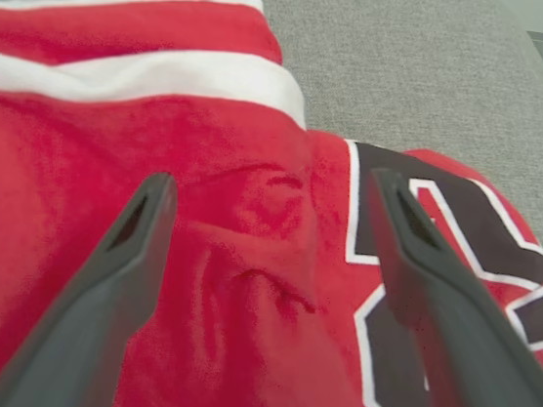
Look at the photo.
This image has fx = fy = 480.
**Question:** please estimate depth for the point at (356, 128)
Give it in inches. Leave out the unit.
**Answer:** 8.4

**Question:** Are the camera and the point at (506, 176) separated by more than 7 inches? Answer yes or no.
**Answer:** yes

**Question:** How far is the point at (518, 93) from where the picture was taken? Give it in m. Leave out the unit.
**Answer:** 0.265

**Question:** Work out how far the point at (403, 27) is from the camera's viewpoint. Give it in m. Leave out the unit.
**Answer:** 0.258

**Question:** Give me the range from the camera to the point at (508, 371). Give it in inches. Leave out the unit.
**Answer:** 2.7

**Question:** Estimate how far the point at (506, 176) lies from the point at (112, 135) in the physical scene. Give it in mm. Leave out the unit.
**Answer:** 186

